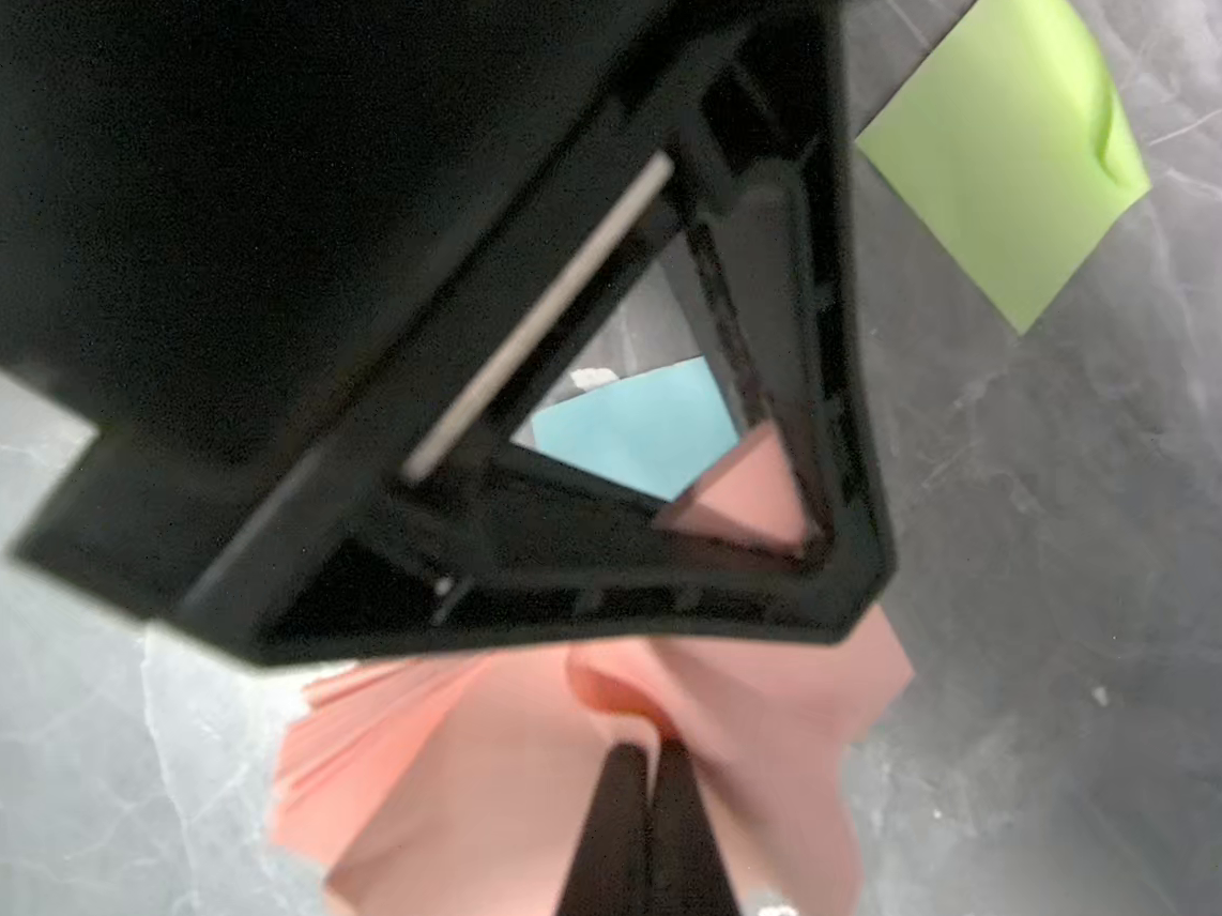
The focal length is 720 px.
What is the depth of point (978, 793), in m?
0.211
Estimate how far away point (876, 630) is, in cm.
10.5
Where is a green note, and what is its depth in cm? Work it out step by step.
Position in the image: (1004, 143)
Edge pixels: (926, 61), (1113, 222)
Size in the image = √((1113 - 926)² + (222 - 61)²) = 247 px
Real size ≈ 7.3 cm
Depth = focal length · real size / size in the image = 720 · 7.3 / 247 = 21.3 cm
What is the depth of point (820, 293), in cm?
7.3
